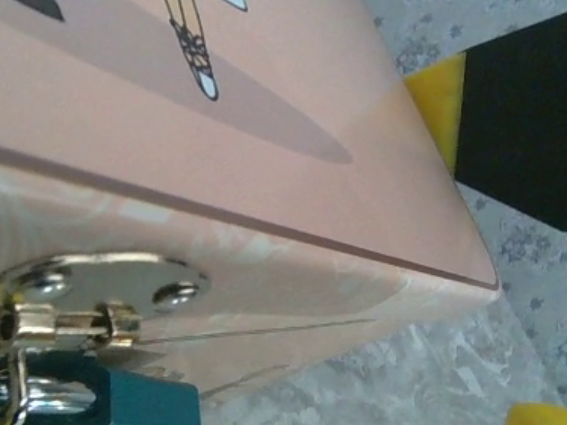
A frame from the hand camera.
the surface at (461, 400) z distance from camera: 35 cm.
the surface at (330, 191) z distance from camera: 8 cm.
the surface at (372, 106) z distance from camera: 12 cm.
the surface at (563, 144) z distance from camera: 16 cm.
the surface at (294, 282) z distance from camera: 8 cm.
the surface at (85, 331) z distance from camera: 6 cm.
